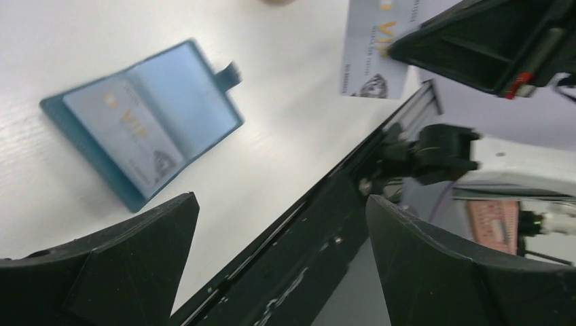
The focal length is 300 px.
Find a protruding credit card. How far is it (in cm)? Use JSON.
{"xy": [113, 112], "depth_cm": 23.6}
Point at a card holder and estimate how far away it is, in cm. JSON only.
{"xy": [142, 119], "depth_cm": 25.9}
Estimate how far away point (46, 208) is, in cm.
22.2
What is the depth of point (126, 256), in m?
0.086
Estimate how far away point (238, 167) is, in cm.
33.9
